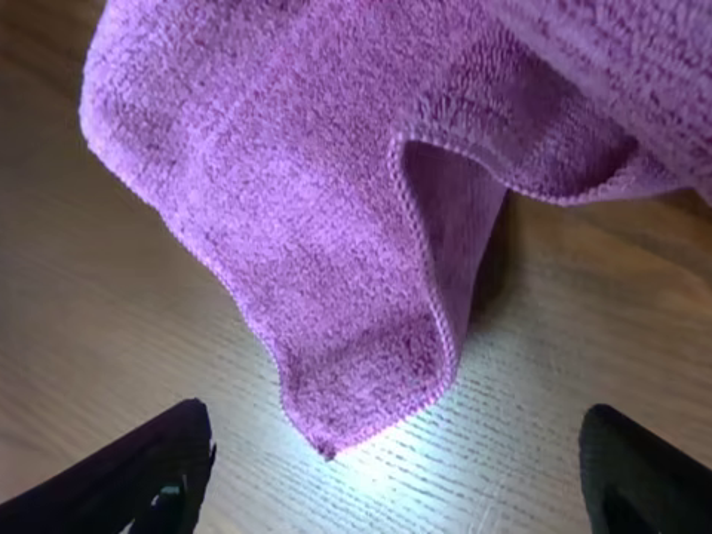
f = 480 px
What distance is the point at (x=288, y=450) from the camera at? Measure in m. ~0.208 m
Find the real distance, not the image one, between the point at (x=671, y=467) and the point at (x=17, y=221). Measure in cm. ~30.0 cm
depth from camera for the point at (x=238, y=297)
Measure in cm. ~19.5 cm
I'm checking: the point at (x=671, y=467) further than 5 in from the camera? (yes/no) No
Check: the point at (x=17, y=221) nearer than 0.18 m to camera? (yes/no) No
